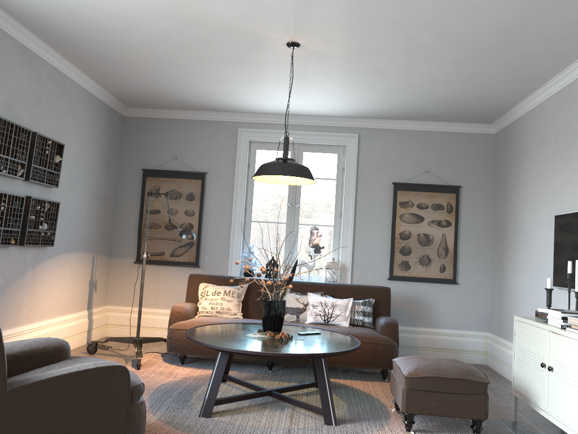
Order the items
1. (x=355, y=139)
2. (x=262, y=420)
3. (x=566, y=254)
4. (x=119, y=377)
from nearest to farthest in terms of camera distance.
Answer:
(x=119, y=377), (x=262, y=420), (x=566, y=254), (x=355, y=139)

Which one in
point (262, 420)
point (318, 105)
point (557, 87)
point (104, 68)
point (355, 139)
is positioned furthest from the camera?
point (355, 139)

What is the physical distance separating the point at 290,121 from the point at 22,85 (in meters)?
2.91

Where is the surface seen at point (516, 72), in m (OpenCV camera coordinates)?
(1.91, -1.18, 4.21)

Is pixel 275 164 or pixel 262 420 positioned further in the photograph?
pixel 275 164

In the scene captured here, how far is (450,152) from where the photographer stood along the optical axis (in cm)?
588

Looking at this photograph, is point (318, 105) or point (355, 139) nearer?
point (318, 105)

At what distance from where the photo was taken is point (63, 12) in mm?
3608

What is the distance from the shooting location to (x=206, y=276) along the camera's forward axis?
534 cm

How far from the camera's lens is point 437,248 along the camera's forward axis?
5762mm

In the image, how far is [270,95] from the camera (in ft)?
17.2

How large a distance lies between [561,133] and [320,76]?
2.12 meters

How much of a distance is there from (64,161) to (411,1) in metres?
3.45

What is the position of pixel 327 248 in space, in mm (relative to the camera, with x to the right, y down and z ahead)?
(457, 408, 5913)

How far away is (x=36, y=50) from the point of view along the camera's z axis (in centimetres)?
419

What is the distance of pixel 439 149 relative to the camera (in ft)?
19.3

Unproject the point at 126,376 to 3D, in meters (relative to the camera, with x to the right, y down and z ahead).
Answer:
(-0.77, 0.77, 2.37)

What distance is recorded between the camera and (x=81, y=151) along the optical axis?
5119 millimetres

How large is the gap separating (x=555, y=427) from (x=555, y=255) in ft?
4.44

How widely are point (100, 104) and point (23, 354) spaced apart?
351cm

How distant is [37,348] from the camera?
2692 mm

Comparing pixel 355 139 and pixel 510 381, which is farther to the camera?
pixel 355 139

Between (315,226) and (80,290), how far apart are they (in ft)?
8.79
